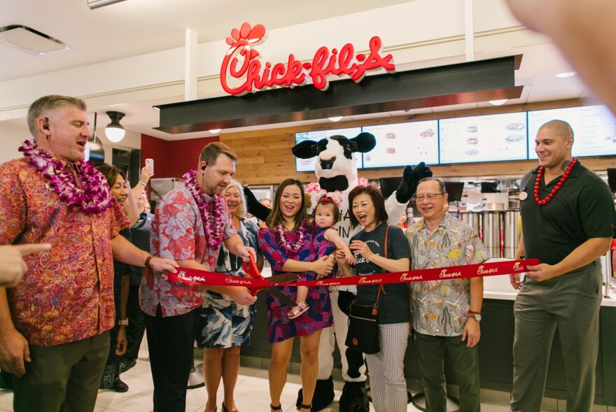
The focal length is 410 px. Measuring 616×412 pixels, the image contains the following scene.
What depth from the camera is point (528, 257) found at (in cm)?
251

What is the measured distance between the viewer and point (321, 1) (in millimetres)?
3615

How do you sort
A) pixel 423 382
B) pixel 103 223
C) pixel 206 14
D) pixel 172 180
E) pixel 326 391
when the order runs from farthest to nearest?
pixel 172 180 → pixel 206 14 → pixel 326 391 → pixel 423 382 → pixel 103 223

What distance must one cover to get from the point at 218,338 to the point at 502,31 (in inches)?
129

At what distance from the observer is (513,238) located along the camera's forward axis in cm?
470

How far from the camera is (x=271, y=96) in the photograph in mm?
3896

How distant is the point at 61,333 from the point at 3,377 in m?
2.49

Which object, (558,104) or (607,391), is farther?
(558,104)

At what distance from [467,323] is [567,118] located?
4.31m

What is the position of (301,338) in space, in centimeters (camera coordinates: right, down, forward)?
(-4, 88, 268)

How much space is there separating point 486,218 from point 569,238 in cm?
266

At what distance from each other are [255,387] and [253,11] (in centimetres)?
341

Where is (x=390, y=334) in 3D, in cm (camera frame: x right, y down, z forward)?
(49, 76, 238)

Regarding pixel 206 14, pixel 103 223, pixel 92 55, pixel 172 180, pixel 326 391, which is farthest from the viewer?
pixel 172 180

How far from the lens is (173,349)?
2074 mm

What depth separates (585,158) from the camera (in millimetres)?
5230

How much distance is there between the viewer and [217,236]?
2338mm

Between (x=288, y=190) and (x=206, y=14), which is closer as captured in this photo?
(x=288, y=190)

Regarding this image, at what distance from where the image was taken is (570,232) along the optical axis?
2328 millimetres

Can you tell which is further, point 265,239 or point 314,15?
point 314,15

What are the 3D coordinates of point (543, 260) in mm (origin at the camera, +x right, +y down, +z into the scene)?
(1401, 325, 2410)

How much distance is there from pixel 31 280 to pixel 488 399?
3141 millimetres

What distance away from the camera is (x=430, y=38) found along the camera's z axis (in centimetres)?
358
